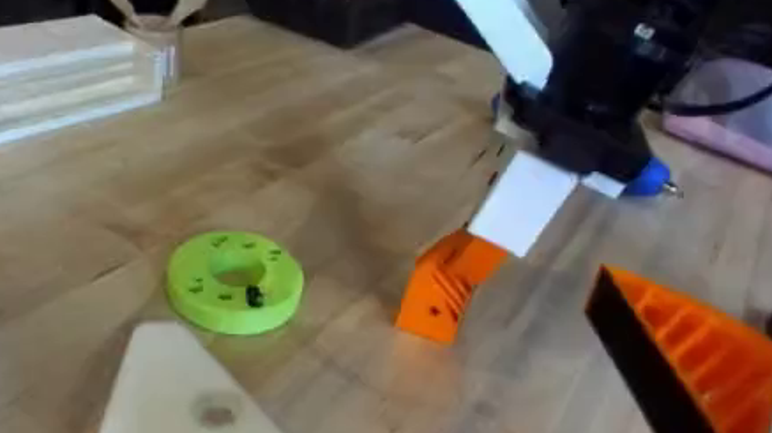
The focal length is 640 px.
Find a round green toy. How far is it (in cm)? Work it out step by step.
Pixel: (237, 278)
Edges: (169, 277), (303, 289)
Span in pixels = √((303 − 169)² + (289 − 277)²) = 135 px
Actual span ≈ 8.5 cm
Distance = focal length × actual span ÷ span in pixels = 640 × 8.5 ÷ 135 = 40.3 cm
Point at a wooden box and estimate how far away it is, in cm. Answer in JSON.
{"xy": [25, 80], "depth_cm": 53.9}
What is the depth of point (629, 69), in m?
0.291
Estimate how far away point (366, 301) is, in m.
0.445
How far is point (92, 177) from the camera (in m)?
0.514
